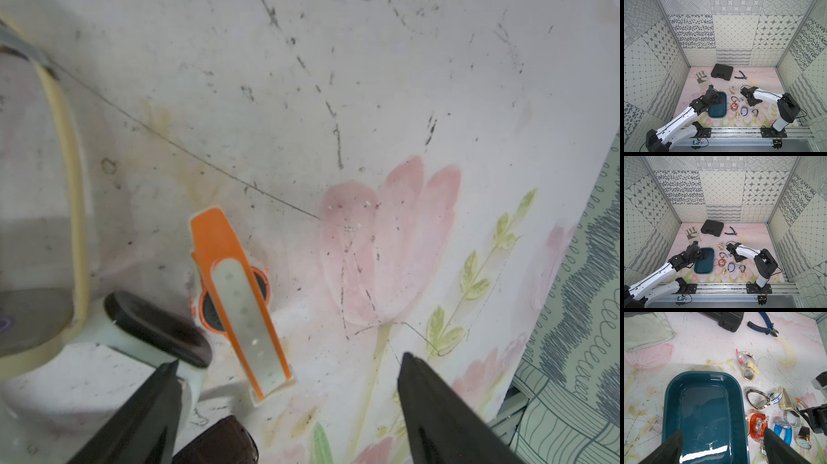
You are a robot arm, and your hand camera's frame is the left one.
**Question:** For alignment with the orange-and-white rubber-strap watch near (x=239, y=296), what lateral step should the arm take? (in millimetres)
**Answer:** Left: 15 mm.

**Question:** my fingertips and the black oval capsule near (x=159, y=333), less than 99 mm apart? Reply YES or NO.
**Answer:** YES.

**Question:** Tell me whether the hand should shift up or down, as the wrist camera sees it, to point at the orange-and-white rubber-strap watch near (x=239, y=296).
**Answer:** Up.

**Question:** Distance from the jaw tips to the orange-and-white rubber-strap watch near (x=239, y=296) along the approach axis? (in millimetres)
**Answer:** 8 mm.

